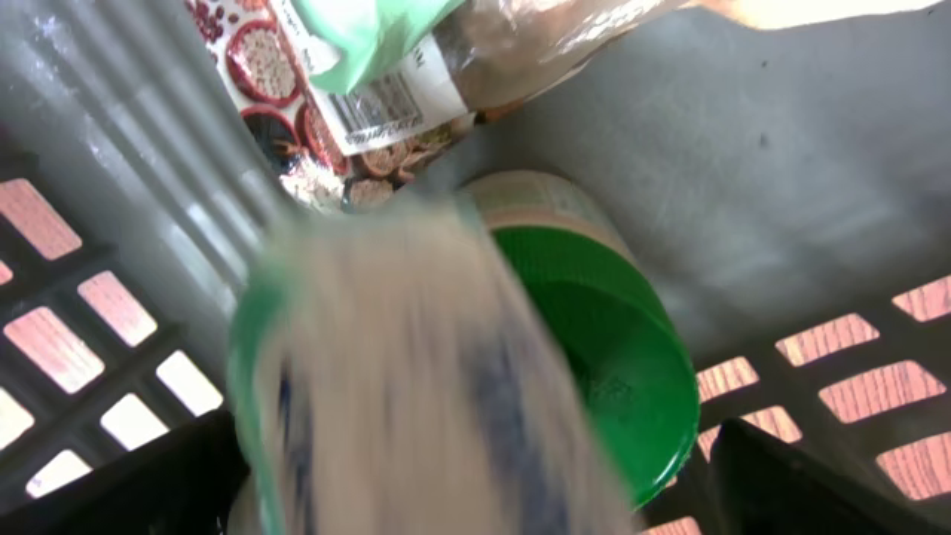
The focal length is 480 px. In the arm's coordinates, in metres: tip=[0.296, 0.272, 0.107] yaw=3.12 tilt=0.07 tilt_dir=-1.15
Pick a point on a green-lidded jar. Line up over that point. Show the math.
Green-lidded jar: pixel (651, 366)
Going straight down, the gripper lands at: (482, 272)
Gap right in the picture ~ 0.033 m
Gap up in the picture ~ 0.018 m (measured parallel to the ground, though from here the point appears below the landing spot)
Picture right, in the arm's axes = (cos(yaw), sin(yaw)) = (cos(3.12), sin(3.12)) = (-1.000, 0.022)
Picture up, in the arm's axes = (-sin(yaw), cos(yaw)) = (-0.022, -1.000)
Move = gap right * picture right + gap up * picture up = 0.033 * (-1.000, 0.022) + 0.018 * (-0.022, -1.000) = (-0.033, -0.017) m
Target = tip + move = (0.296, 0.272) + (-0.033, -0.017) = (0.263, 0.255) m
Distance to move = sqrt((-0.033)**2 + (-0.017)**2) = 0.037 m
Lined up already (within 0.02 m)? 0.037 >= 0.02, so no
